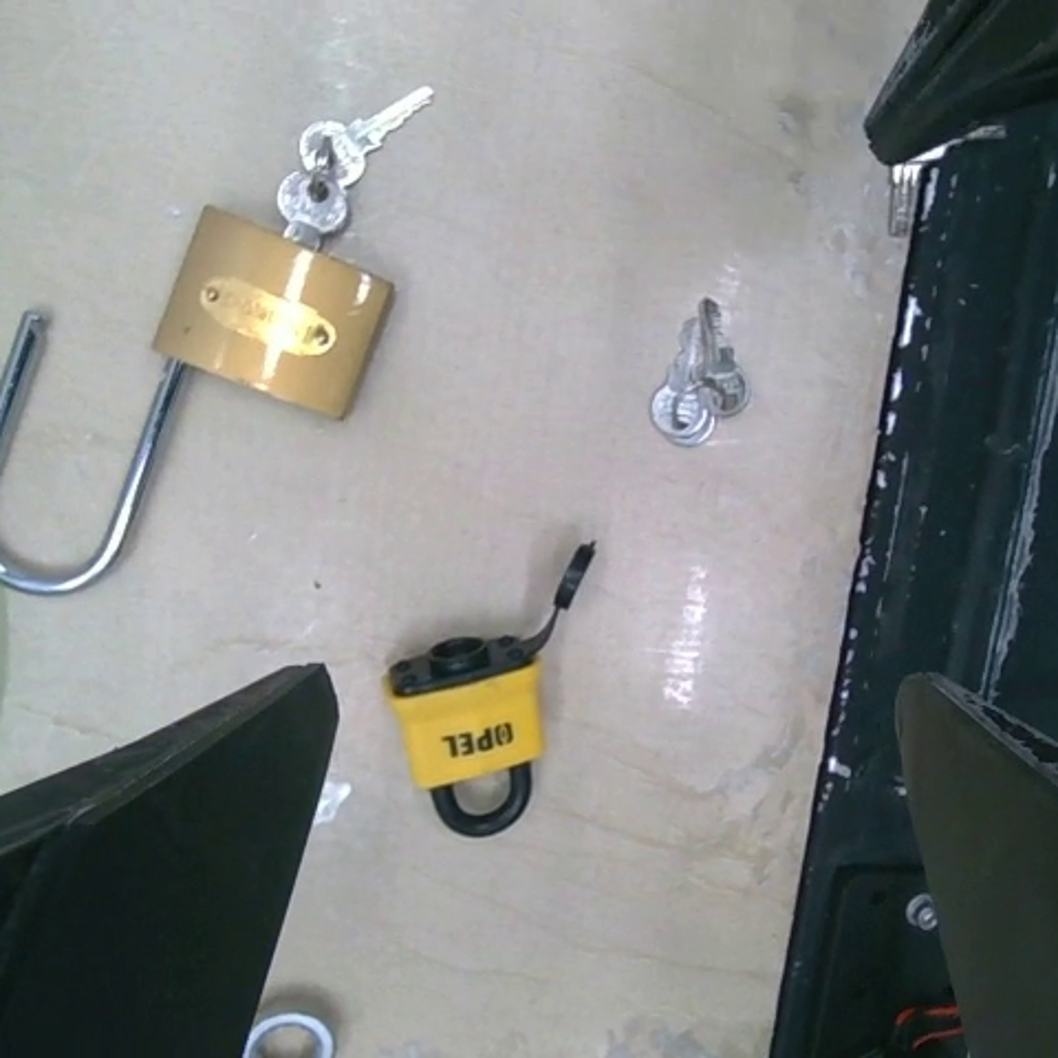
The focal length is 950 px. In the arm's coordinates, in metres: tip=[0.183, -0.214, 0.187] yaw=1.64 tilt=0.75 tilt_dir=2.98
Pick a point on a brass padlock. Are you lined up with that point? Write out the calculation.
Brass padlock: pixel (274, 314)
Spot straight below the gripper: (524, 547)
Error right in the image ≈ -0.073 m
Error up in the image ≈ 0.073 m
Image right, in the arm's axes = (cos(yaw), sin(yaw)) = (cos(1.64), sin(1.64)) = (-0.069, 0.998)
Image up, in the arm's axes = (-sin(yaw), cos(yaw)) = (-0.998, -0.069)
Move = error right × image right + error up × image up = -0.073 × (-0.069, 0.998) + 0.073 × (-0.998, -0.069) = (-0.068, -0.078) m
Goal = tip + move = (0.183, -0.214) + (-0.068, -0.078) = (0.115, -0.292) m
Distance to move = √((-0.068)² + (-0.078)²) = 0.103 m
Lined up (within 0.02 m)? 0.103 ≥ 0.02, so no
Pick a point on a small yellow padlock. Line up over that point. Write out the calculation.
Small yellow padlock: pixel (463, 688)
Spot straight below the gripper: (524, 547)
Error right in the image ≈ -0.021 m
Error up in the image ≈ -0.040 m
Image right, in the arm's axes = (cos(yaw), sin(yaw)) = (cos(1.64), sin(1.64)) = (-0.069, 0.998)
Image up, in the arm's axes = (-sin(yaw), cos(yaw)) = (-0.998, -0.069)
Move = error right × image right + error up × image up = -0.021 × (-0.069, 0.998) + (-0.040) × (-0.998, -0.069) = (0.041, -0.018) m
Goal = tip + move = (0.183, -0.214) + (0.041, -0.018) = (0.224, -0.232) m
Distance to move = √(0.041² + (-0.018)²) = 0.045 m
Lined up already (within 0.02 m)? 0.045 ≥ 0.02, so no
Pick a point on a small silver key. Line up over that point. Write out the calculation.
Small silver key: pixel (333, 144)
Spot straight below the gripper: (524, 547)
Error right in the image ≈ -0.056 m
Error up in the image ≈ 0.125 m
Image right, in the arm's axes = (cos(yaw), sin(yaw)) = (cos(1.64), sin(1.64)) = (-0.069, 0.998)
Image up, in the arm's axes = (-sin(yaw), cos(yaw)) = (-0.998, -0.069)
Move = error right × image right + error up × image up = -0.056 × (-0.069, 0.998) + 0.125 × (-0.998, -0.069) = (-0.121, -0.065) m
Goal = tip + move = (0.183, -0.214) + (-0.121, -0.065) = (0.062, -0.279) m
Distance to move = √((-0.121)² + (-0.065)²) = 0.137 m
Lined up already (within 0.02 m)? 0.137 ≥ 0.02, so no
